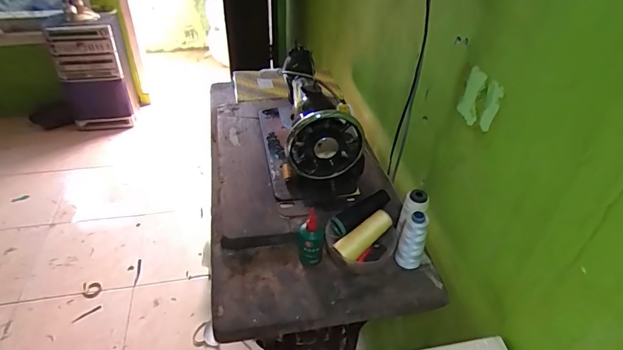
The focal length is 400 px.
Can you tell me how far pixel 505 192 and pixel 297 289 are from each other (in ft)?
1.189

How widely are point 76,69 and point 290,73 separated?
1.663 m

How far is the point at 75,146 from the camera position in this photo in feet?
6.779

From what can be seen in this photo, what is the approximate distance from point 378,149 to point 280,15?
1.402 metres

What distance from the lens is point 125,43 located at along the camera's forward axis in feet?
7.417

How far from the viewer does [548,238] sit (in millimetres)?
502

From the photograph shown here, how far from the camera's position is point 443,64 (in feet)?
2.291

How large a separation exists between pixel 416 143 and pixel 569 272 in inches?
16.80

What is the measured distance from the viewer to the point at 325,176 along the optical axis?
0.745m

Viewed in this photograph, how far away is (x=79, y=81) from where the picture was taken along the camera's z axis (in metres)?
2.075

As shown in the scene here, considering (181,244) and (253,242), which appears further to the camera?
(181,244)

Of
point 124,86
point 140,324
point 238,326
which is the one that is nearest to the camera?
point 238,326

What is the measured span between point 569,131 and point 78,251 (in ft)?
5.661

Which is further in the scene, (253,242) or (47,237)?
(47,237)

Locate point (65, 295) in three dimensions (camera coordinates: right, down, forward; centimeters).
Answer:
(-88.1, 43.3, 143.4)

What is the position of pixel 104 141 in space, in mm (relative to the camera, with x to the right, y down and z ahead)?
(-1094, -178, 2123)

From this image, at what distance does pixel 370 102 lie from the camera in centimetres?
105.2

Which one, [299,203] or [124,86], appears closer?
[299,203]

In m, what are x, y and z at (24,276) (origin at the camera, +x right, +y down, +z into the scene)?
(-1.063, 0.376, 1.486)

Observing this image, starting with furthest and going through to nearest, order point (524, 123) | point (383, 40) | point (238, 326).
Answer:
1. point (383, 40)
2. point (238, 326)
3. point (524, 123)

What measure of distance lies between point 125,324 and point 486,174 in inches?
50.86

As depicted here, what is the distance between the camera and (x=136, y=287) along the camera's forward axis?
58.40 inches

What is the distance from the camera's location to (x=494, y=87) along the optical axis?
0.570m
